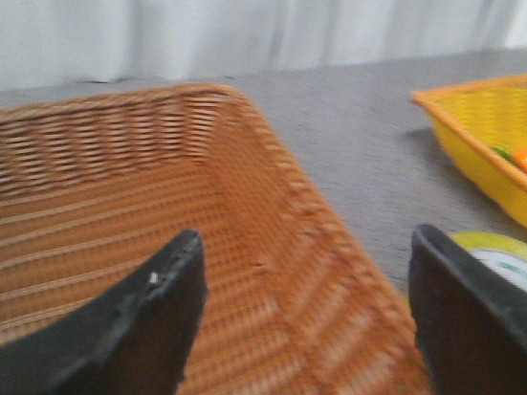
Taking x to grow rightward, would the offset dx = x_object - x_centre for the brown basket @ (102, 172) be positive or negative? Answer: negative
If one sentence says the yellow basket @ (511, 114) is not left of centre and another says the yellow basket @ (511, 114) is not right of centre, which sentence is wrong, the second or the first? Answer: the second
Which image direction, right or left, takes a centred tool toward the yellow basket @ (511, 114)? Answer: right
